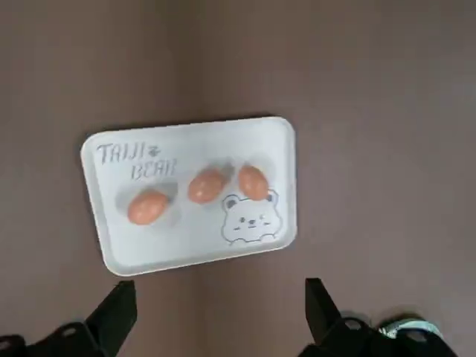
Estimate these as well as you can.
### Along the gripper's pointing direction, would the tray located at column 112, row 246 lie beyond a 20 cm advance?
Yes.

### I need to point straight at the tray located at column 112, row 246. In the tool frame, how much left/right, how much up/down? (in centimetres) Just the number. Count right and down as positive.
[-18.5, 8.0]

